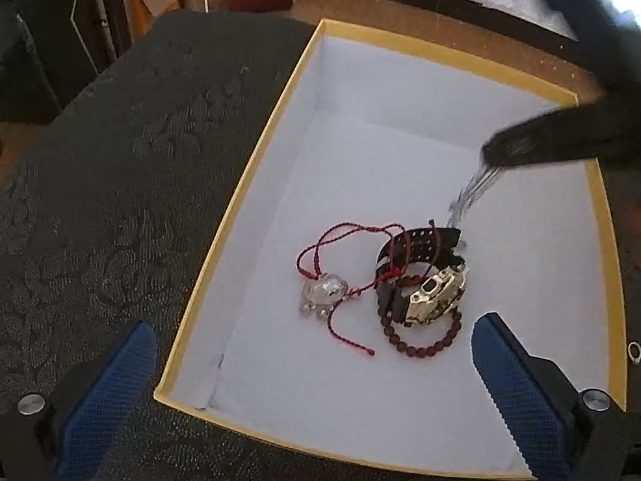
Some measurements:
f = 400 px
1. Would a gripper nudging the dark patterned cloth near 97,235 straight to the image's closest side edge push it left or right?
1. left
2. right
1. left
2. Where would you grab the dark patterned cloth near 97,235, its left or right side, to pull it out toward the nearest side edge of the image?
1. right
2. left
2. left
